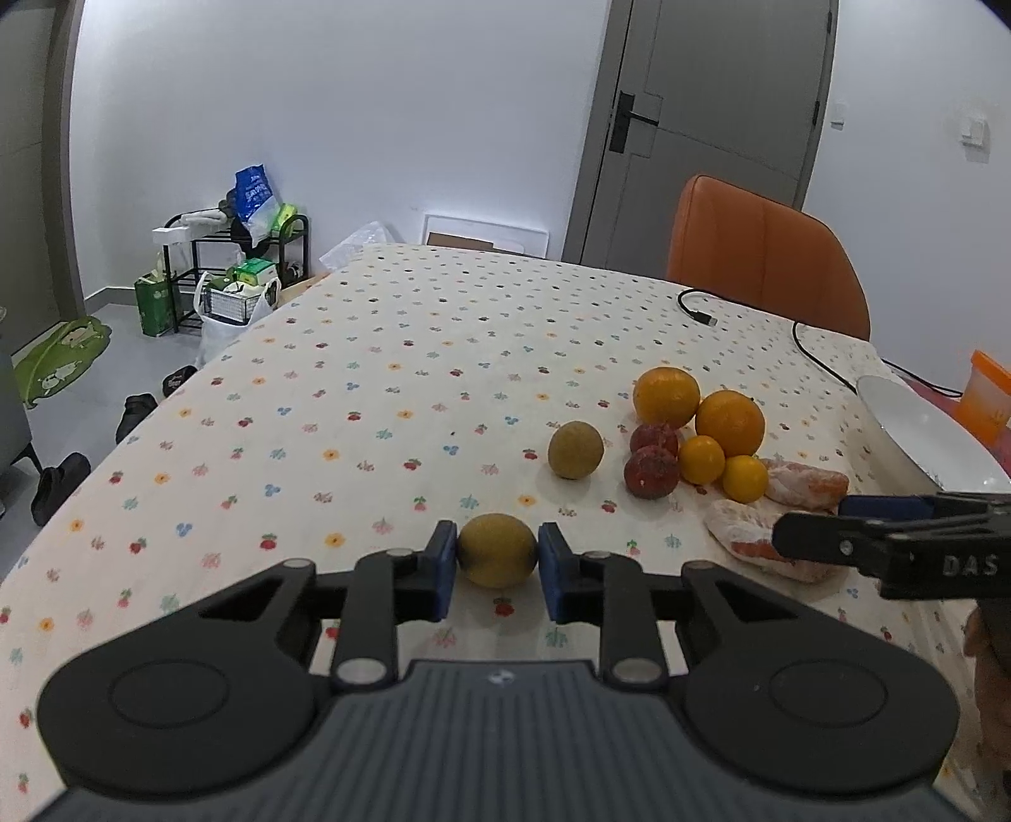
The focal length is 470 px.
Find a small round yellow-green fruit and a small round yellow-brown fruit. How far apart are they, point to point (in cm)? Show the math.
Small round yellow-green fruit: pixel (496, 549), depth ≈ 14.3 cm
Small round yellow-brown fruit: pixel (745, 478), depth ≈ 21.1 cm
Offset in the image plane ≈ 12.4 cm
Depth offset = 21.1 − 14.3 = 6.8 cm
Distance = √(offset in the image plane² + depth offset²) = √(12.4² + 6.8²) = 14.1 cm
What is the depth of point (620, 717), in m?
0.049
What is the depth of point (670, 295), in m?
0.496
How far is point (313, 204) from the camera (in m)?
1.619
